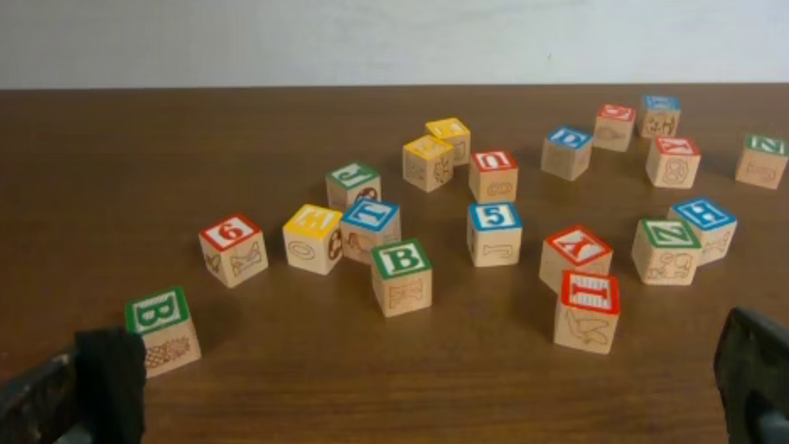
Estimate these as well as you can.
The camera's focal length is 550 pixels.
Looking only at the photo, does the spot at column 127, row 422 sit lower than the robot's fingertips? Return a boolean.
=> True
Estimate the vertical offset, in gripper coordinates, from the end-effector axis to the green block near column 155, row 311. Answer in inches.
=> down: 5.1
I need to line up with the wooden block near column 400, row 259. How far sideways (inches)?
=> left: 0.3
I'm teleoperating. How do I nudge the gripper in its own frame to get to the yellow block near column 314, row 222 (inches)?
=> left: 2.5, down: 4.8 and forward: 9.2
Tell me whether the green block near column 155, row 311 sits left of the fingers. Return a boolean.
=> True
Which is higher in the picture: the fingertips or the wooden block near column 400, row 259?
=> The wooden block near column 400, row 259
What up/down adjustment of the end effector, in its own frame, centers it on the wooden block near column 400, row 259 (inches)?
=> down: 4.9
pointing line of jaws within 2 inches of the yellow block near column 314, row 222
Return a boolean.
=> False
